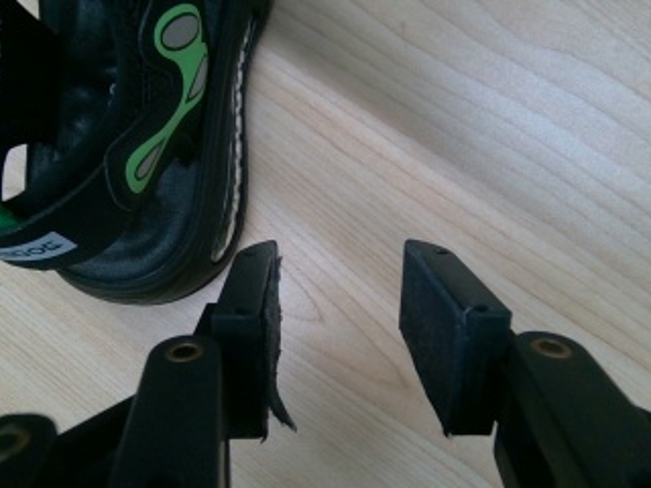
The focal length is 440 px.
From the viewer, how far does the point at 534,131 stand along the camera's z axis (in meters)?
0.158

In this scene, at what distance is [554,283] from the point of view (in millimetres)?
160

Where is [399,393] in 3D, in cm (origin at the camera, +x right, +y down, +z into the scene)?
(2.7, 5.6, 16.6)

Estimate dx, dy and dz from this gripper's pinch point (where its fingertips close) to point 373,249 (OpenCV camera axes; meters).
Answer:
(0.014, -0.005, 0.050)

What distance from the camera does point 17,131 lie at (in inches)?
4.93

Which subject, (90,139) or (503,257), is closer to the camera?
(90,139)

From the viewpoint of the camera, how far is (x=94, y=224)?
0.314 ft

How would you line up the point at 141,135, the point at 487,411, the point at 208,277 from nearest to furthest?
the point at 487,411
the point at 141,135
the point at 208,277

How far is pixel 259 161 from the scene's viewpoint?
0.537ft

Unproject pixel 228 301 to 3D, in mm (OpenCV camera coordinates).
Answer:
(-17, 10, 77)

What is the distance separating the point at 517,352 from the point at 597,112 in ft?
0.407

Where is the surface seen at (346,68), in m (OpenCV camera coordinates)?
(0.008, -0.063, 0.160)

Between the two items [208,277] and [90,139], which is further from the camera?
[208,277]

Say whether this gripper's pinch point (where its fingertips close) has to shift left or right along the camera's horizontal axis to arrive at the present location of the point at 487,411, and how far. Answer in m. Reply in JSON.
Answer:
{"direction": "right", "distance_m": 0.024}

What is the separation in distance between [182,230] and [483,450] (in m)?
0.134

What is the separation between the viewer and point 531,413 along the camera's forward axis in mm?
62

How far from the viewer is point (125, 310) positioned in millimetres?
169

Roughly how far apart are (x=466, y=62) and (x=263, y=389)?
0.135 meters

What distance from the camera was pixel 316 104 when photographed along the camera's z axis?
0.161 metres

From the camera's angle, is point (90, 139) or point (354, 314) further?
point (354, 314)

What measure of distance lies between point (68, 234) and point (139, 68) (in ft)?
0.135

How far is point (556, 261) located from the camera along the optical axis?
0.160m

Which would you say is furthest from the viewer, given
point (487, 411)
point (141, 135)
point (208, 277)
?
point (208, 277)

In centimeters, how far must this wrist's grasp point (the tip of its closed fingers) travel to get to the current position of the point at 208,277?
6.1

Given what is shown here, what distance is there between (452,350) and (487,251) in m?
0.094

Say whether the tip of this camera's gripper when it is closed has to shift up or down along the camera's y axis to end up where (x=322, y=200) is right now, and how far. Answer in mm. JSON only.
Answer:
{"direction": "up", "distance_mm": 23}

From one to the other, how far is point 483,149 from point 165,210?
11.0 centimetres
